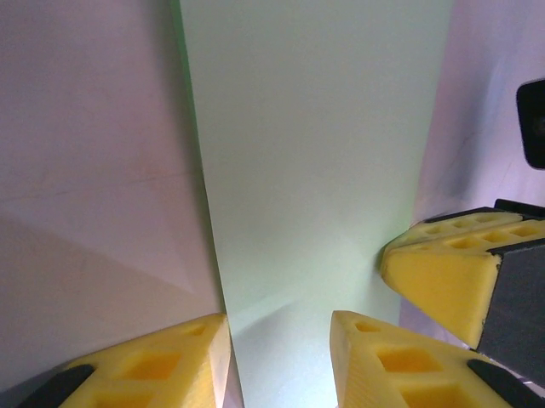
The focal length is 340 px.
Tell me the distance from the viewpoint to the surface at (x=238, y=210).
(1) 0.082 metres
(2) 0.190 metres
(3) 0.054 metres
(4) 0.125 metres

1

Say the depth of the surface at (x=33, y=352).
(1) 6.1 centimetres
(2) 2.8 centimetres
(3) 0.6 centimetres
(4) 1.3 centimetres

1

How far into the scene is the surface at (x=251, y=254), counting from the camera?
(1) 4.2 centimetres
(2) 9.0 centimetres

2

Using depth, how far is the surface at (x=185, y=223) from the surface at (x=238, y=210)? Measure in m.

0.014 metres

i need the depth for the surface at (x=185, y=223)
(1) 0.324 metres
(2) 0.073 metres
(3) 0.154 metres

2

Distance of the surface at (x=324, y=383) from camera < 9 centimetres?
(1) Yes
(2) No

2

